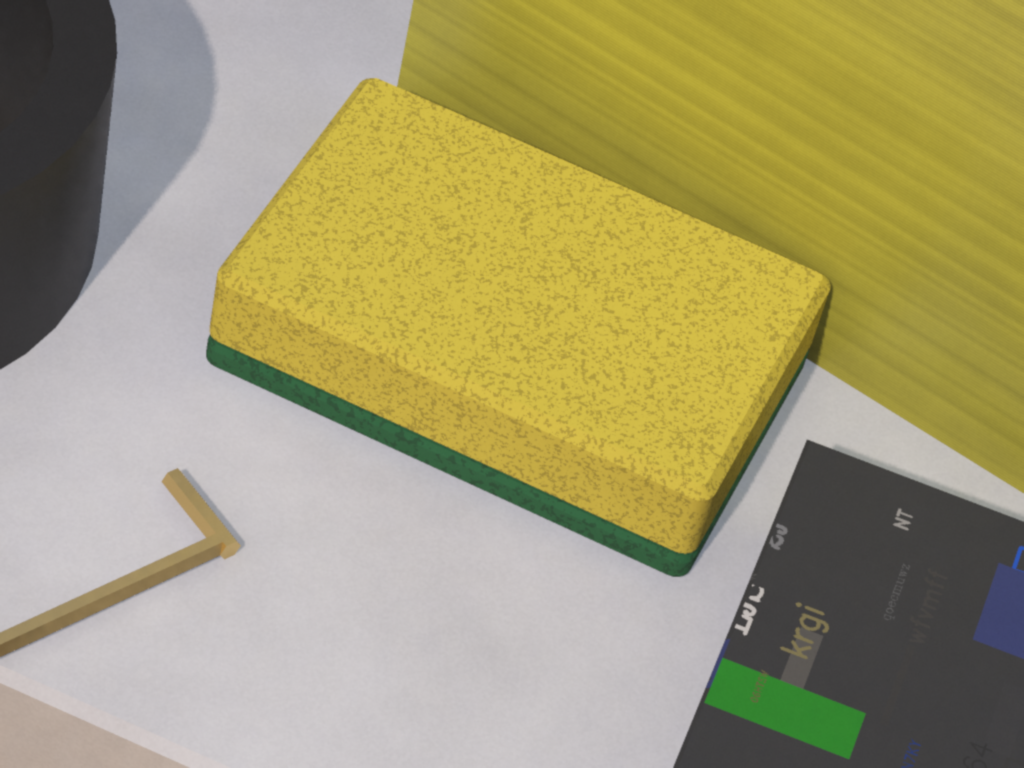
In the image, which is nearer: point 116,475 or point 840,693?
point 840,693

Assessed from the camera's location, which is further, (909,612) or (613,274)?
(613,274)

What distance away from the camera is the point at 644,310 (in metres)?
0.627

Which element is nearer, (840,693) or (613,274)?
(840,693)

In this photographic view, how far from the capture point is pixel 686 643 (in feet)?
2.001

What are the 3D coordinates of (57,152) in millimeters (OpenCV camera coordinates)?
(-80, -41, 598)

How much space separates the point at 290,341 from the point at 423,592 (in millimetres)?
53

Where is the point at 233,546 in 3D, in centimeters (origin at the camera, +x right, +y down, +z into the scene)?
(-4.9, 2.9, 60.4)

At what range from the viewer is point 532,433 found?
0.608m

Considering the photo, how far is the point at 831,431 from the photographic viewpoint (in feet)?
2.130

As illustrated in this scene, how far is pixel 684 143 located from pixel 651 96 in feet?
0.036

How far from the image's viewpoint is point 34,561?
0.598 m

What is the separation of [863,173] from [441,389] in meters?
0.088

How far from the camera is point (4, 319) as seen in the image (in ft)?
2.020

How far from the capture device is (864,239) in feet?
2.078

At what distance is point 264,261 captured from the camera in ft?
2.034

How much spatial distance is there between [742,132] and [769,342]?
0.133 feet

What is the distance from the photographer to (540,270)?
63.0cm

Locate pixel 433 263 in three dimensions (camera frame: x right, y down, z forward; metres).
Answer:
(-0.014, -0.022, 0.627)

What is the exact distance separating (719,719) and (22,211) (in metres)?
0.151
